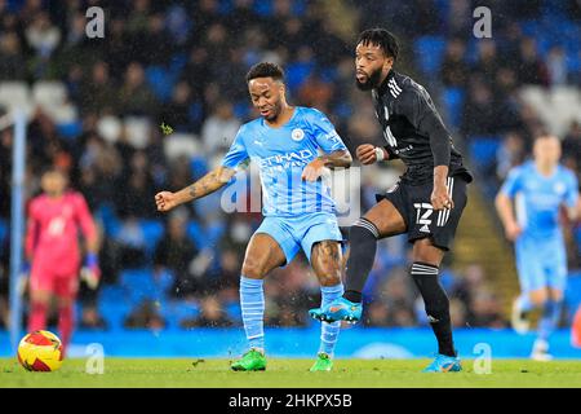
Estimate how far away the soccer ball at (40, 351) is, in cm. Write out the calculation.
Edges: (17, 351), (63, 351)
True size ~ 27.1 cm
Size in pixels = 63 - 17 = 46 px
Focal length ~ 1150 px
Distance = focal length * true size / size in pixels = 1150 * 27.1 / 46 = 677.5 cm
